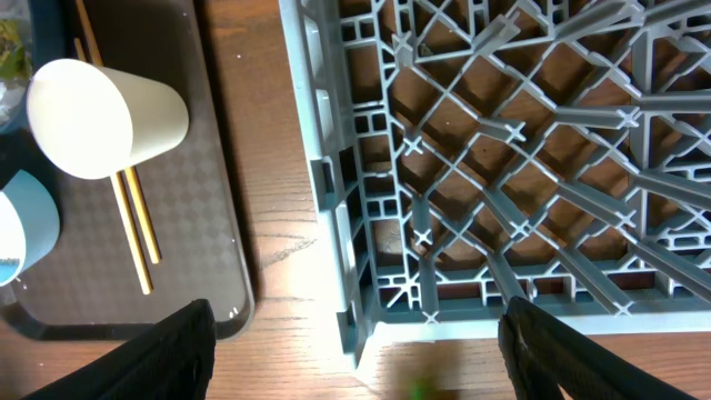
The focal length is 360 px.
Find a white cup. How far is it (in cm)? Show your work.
Location: (107, 116)
Edge pixels: (90, 177), (117, 72)
Size in the image = √((117 - 90)² + (177 - 72)²) = 108 px
Real size ≈ 7.3 cm
Depth = focal length × real size / size in the image = 360 × 7.3 / 108 = 24.3 cm
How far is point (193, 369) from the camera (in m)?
0.090
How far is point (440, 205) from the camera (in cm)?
29.3
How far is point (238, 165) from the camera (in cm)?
31.6
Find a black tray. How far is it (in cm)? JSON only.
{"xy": [74, 299], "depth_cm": 38.1}
